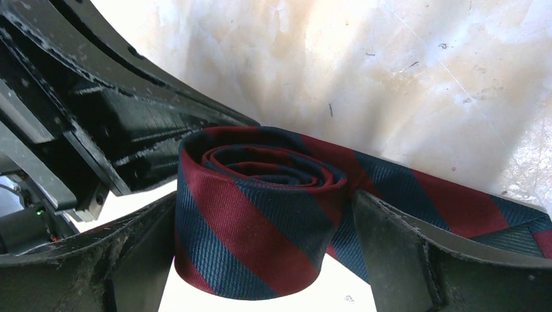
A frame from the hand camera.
Input: Check the distance from my fingertips to the fabric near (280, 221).
Output: about 4.4 cm
